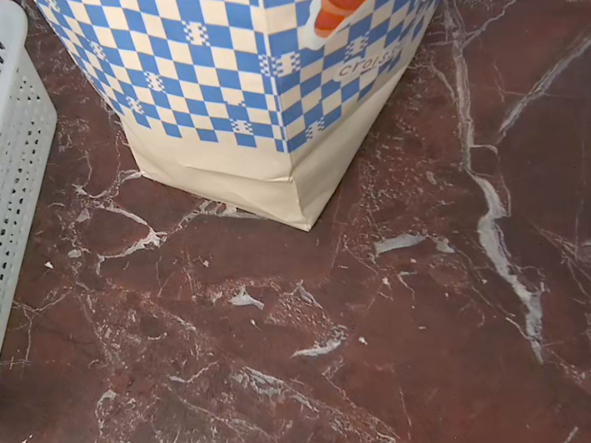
Depth-wise, which is further back, the surface at <124, 154> or the surface at <276, 72>? Format: JSON

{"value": "surface at <124, 154>"}

Along the viewing direction, how far away is the surface at <307, 439>? [millimeters] Format: JSON

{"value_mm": 318}

Could you work out the distance between the surface at <171, 178> and the surface at <307, 439>? [millimeters] Format: JSON

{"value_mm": 198}

